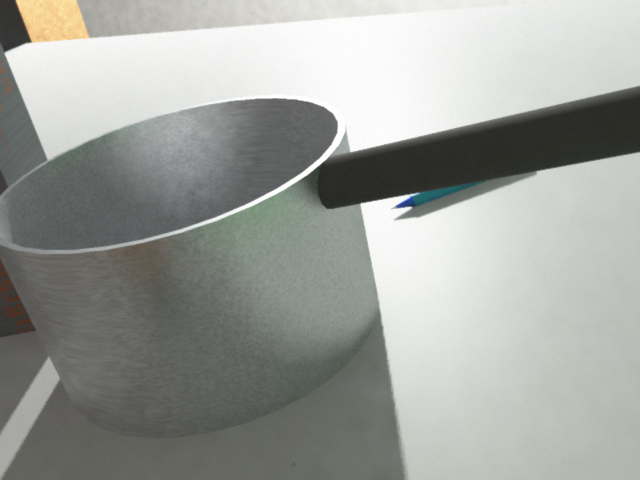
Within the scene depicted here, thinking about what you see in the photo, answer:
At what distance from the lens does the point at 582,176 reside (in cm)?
48.2

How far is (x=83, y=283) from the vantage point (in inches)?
12.39

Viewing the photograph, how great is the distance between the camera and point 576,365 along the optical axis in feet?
1.091

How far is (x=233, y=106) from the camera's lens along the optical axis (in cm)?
44.7

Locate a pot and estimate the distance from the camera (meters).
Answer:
(251, 268), 0.320 meters

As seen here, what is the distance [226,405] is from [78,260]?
88mm

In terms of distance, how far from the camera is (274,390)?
13.60 inches

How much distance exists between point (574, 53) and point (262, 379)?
477mm

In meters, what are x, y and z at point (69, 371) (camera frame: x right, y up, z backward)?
(-0.111, -0.058, -0.356)

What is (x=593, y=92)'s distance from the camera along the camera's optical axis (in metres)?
0.599

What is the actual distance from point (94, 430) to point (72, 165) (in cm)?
14.6

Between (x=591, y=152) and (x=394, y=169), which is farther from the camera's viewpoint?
(x=394, y=169)

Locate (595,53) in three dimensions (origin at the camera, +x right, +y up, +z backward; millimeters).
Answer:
(231, 156, -677)

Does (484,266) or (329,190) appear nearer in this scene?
(329,190)

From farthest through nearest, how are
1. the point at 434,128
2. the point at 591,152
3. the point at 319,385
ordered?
the point at 434,128
the point at 319,385
the point at 591,152

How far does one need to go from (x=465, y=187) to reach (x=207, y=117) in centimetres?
16.4

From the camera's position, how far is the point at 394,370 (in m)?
0.357

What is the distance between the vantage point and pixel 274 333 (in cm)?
33.5
